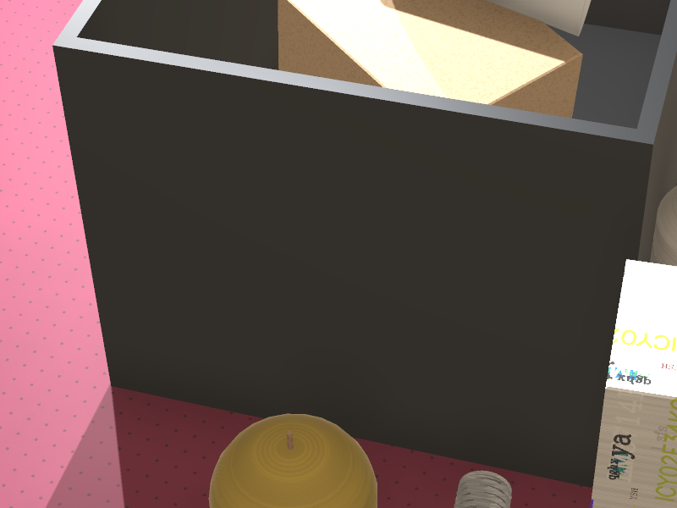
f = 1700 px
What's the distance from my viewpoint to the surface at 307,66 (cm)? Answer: 86.5
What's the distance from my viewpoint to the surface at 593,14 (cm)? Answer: 109.7
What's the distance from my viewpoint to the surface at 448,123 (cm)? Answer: 70.2
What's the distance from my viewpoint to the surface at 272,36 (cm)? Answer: 103.3
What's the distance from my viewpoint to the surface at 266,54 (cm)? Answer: 102.5
